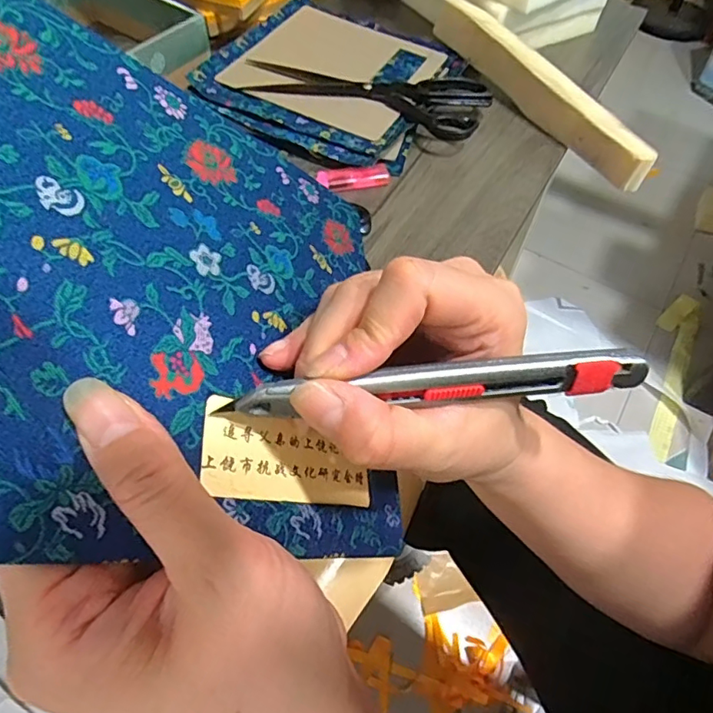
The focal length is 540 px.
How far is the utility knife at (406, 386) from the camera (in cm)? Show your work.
Edges: (240, 396), (647, 367)
Real span parallel to the image plane ≈ 13.9 cm
Apparent span = √((647 − 240)² + (396 − 367)²) = 408 px
Distance from the camera = focal length × real span / apparent span = 540 × 13.9 / 408 = 18.4 cm
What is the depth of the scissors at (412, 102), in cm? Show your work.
Edges: (245, 60), (480, 117)
Real span parallel to the image plane ≈ 24.0 cm
Apparent span = √((480 − 245)² + (117 − 60)²) = 242 px
Distance from the camera = focal length × real span / apparent span = 540 × 24.0 / 242 = 53.6 cm
